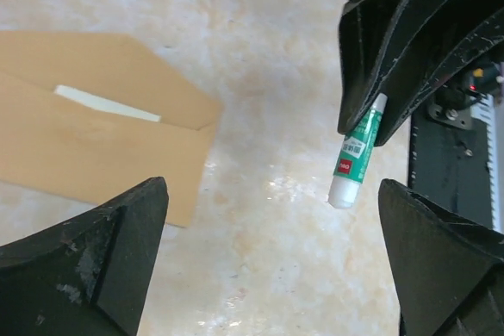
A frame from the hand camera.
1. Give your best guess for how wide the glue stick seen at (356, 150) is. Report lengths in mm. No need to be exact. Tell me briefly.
About 19 mm across.
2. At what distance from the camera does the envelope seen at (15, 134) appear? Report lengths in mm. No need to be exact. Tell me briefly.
Around 317 mm.
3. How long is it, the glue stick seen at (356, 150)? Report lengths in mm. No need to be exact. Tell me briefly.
That's around 64 mm.
